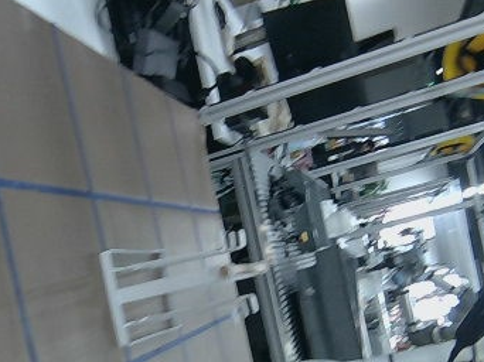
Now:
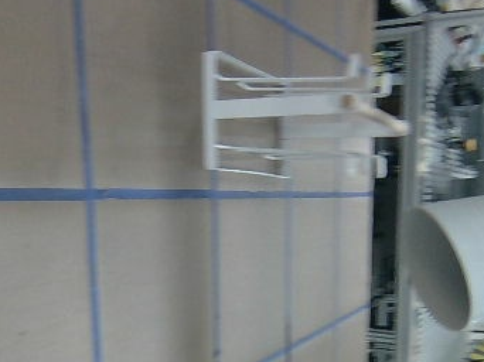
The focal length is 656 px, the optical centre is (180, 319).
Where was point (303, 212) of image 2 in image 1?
[196, 349]
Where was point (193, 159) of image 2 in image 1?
[109, 341]
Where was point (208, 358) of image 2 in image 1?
out of view
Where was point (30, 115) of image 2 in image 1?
out of view
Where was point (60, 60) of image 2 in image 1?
[5, 308]
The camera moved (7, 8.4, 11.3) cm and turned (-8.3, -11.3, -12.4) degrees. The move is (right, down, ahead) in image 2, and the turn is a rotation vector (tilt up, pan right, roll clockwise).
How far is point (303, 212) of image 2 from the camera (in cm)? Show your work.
Same point in image 1: (196, 349)
Lens distortion: small
With the camera's turn undone = (196, 349) rotated by (8.3, 11.3, 12.4) degrees = (331, 271)
Parallax in y = 271 − 212 = 59 px
Pixels from centre = 271 − 319 = -48 px
Depth = (focal length × move down − pixels from centre × move ahead) / parallax = (656 × 8.4 − (-48) × 11.3) / 59 = (5510.4 − (-542.4)) / 59 = 6052.8 / 59 = 102.6 cm
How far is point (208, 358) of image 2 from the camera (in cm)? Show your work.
Same point in image 1: out of view, so can't triangulate
Depth by eye ≈ 81.1 cm
